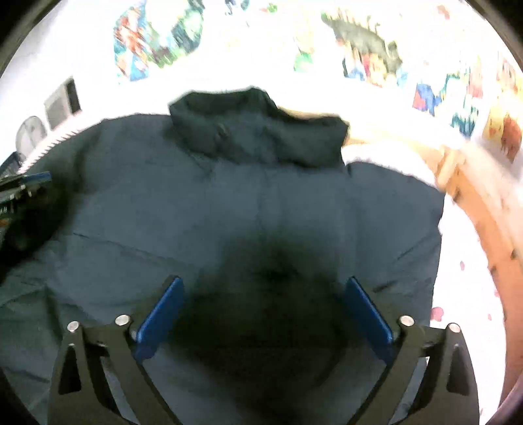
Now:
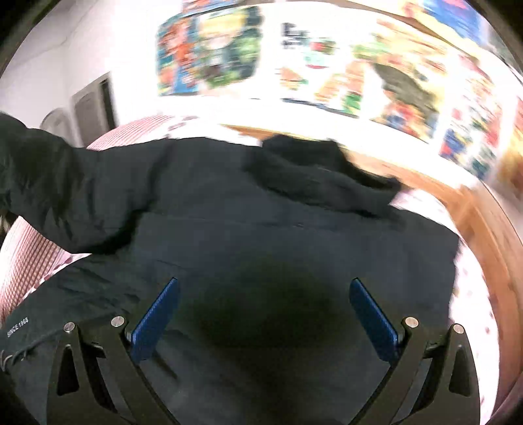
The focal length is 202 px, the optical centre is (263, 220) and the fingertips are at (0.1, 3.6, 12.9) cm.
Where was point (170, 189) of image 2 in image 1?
[93, 170]
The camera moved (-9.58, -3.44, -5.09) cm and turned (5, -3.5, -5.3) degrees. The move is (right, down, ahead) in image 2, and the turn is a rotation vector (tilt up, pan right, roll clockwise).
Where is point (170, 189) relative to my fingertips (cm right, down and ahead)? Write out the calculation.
Match in image 1: (93, 170)
Lens distortion: too large to triangulate
Estimated depth ≈ 29.7 cm
Right of the camera ≈ -14.9 cm
Down from the camera ≈ -4.9 cm
From the fingertips = (right, down, depth) - fingertips = (-14.9, -4.9, 29.7) - (0.1, 3.6, 12.9) = (-15.0, -8.5, 16.8) cm
If I closed now, would that point be between the fingertips? no
